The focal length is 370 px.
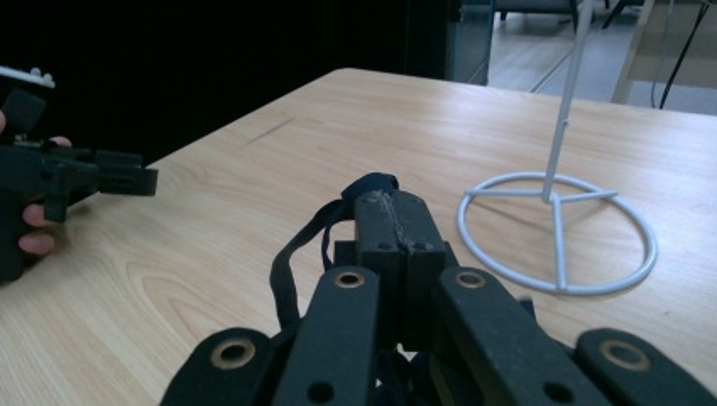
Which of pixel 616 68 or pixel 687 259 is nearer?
pixel 687 259

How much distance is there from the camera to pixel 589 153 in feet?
1.173

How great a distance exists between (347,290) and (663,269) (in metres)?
0.268

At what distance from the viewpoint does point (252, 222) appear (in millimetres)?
326

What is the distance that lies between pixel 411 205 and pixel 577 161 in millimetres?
311

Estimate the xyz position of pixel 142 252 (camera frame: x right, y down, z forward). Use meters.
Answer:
(-0.181, 0.043, 0.309)

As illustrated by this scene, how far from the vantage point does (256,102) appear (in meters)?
1.330

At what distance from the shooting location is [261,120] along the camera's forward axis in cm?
50.3

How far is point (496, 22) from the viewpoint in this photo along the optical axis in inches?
133.34

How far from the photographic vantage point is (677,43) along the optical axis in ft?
3.734

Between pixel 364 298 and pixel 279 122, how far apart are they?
458 mm

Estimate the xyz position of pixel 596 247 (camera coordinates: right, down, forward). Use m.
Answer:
(0.171, 0.032, 0.261)

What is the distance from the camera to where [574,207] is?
298 mm

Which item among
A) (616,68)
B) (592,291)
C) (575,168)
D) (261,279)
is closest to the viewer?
(592,291)

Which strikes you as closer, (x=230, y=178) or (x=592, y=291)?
(x=592, y=291)

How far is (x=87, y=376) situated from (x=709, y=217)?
44.2 cm

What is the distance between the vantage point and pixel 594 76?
2.144 m

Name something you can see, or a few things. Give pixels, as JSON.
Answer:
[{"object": "strap", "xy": [290, 254]}]
